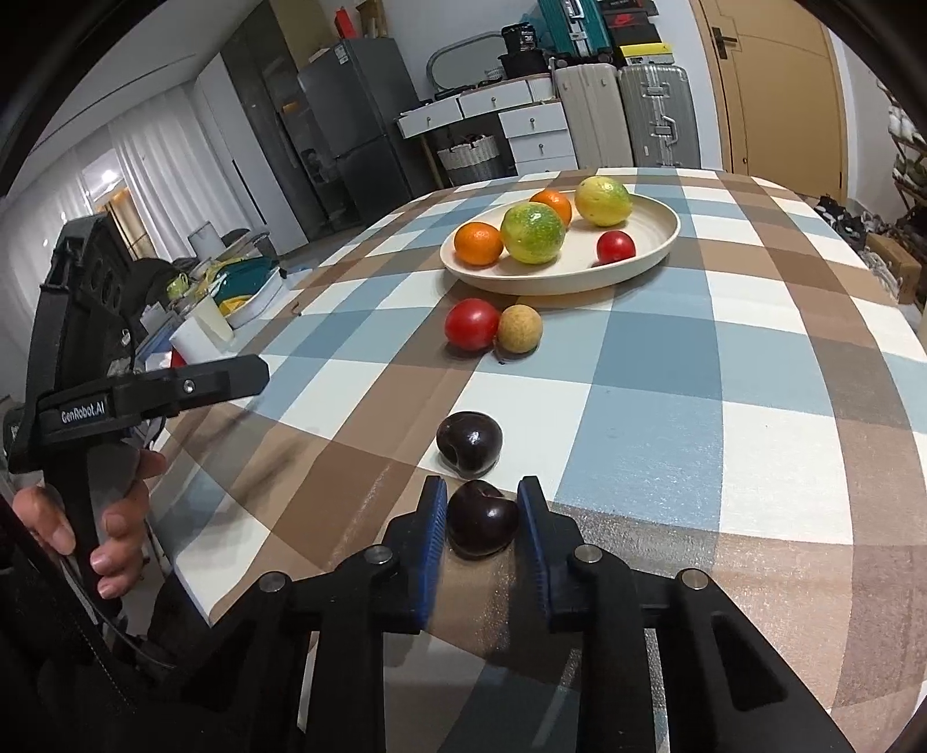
Would you need to subtract from the cream plate at (652, 223)'s x-coordinate to reach the centre's x?
Options: no | yes
Answer:
yes
Someone sees this photo directly on a screen. Which half, left or right, should they look at to find the part of the cream plate at (652, 223)?
Options: right | left
Answer:
right
